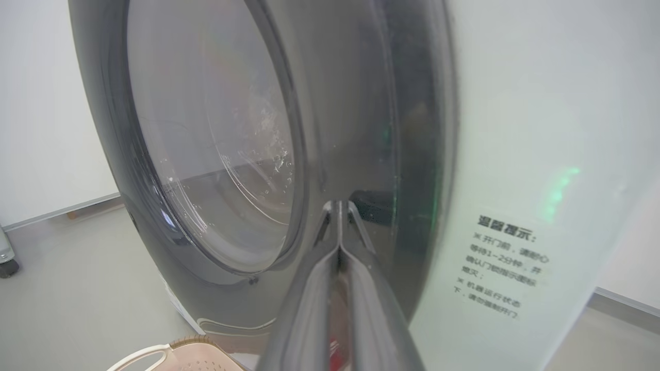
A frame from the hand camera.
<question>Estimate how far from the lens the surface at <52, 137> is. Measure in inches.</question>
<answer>29.6 inches</answer>
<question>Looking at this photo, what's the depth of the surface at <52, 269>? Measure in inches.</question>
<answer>29.4 inches</answer>
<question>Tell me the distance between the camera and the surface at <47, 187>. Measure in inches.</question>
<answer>30.0 inches</answer>
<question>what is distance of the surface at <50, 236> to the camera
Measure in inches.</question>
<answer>34.5 inches</answer>
